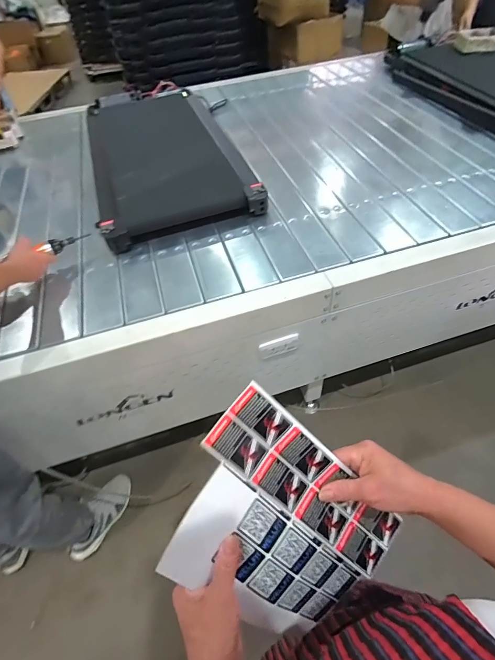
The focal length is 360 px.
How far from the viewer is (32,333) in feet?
2.970

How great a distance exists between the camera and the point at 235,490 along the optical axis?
0.360 m

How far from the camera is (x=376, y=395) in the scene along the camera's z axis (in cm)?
156.5

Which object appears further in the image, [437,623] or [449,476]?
[449,476]

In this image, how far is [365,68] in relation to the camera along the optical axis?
1849 millimetres

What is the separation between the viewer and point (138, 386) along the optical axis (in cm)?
98.2

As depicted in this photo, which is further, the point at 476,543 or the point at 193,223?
the point at 193,223

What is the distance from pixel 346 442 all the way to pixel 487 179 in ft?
3.840

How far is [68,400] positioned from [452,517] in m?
0.907

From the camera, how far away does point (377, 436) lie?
166.5cm

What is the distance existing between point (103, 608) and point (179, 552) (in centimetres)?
118.5

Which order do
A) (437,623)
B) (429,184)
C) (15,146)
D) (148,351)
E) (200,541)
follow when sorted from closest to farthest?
1. (437,623)
2. (200,541)
3. (148,351)
4. (429,184)
5. (15,146)

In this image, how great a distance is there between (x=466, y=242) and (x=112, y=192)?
3.707 ft

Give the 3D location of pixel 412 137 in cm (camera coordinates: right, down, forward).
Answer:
(71.9, -84.0, 151.7)

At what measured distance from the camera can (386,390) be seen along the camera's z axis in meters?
1.559

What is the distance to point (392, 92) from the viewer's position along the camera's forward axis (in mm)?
1824

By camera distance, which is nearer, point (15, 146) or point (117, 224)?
point (117, 224)

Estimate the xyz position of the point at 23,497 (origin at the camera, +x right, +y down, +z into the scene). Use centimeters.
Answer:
(-55.8, 41.6, 91.1)

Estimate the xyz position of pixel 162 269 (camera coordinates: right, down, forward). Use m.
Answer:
(-0.239, -0.172, 1.008)

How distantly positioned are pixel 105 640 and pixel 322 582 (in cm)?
113.3

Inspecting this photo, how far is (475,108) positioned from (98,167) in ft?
5.003

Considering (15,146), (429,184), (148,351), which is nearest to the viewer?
(148,351)

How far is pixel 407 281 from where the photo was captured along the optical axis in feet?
3.628
